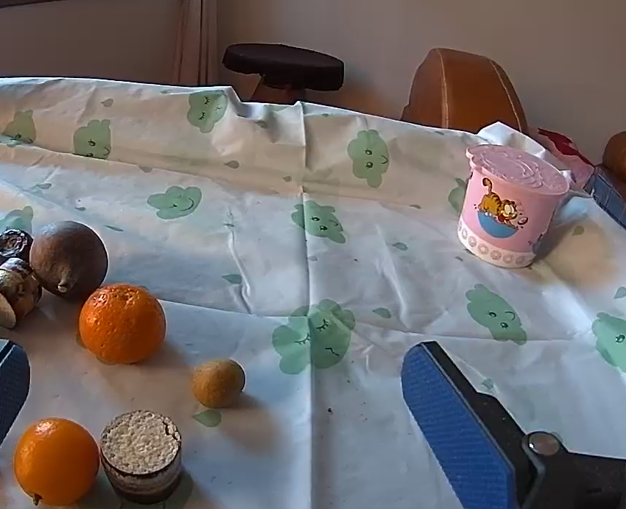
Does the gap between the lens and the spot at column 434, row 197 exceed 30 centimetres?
Yep.
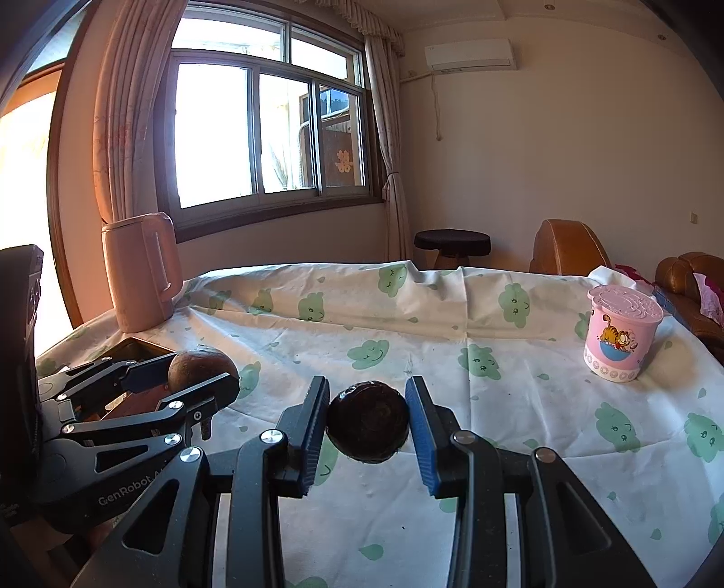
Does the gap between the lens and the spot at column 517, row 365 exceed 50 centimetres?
Nope.
